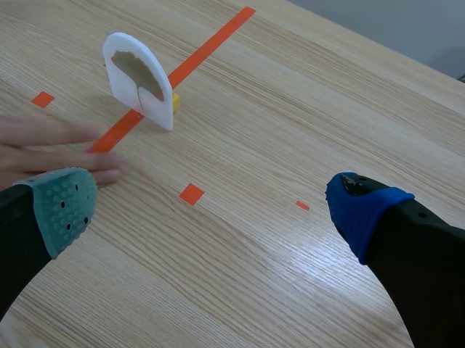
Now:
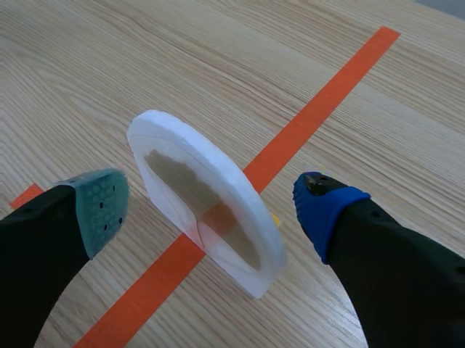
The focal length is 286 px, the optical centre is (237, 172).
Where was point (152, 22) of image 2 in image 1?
[100, 1]
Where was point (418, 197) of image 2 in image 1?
[251, 90]
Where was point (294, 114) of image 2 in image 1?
[190, 54]
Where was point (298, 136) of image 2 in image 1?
[192, 65]
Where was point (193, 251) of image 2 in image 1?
[137, 116]
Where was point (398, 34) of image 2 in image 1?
[254, 11]
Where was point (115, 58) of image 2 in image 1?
[79, 24]
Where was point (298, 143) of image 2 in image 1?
[192, 68]
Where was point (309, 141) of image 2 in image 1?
[198, 67]
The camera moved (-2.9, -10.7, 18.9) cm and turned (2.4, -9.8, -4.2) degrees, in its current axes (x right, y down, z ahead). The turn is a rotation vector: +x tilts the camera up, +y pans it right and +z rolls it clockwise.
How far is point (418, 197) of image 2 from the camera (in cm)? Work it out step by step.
In image 1: (251, 90)
Lens distortion: small
Without the rotation = (251, 90) rotated by (-2.4, 9.8, 4.2) degrees = (306, 104)
Shift in x = 306 - 418 = -112 px
Pixels from centre = 306 - 237 = 69 px
Depth = (focal length * move right - pixels from centre * move ahead) / shift = (286 * (-2.9) - 69 * 18.9) / (-112) = (-829.4 - 1304.1) / (-112) = -2133.5 / (-112) = 19.0 cm
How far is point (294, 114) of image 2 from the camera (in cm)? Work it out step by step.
In image 1: (190, 54)
Lens distortion: small
Without the rotation = (190, 54) rotated by (-2.4, 9.8, 4.2) degrees = (248, 68)
Shift in x = 248 - 294 = -46 px
Pixels from centre = 248 - 237 = 11 px
Depth = (focal length * move right - pixels from centre * move ahead) / shift = (286 * (-2.9) - 11 * 18.9) / (-46) = (-829.4 - 207.9) / (-46) = -1037.3 / (-46) = 22.6 cm
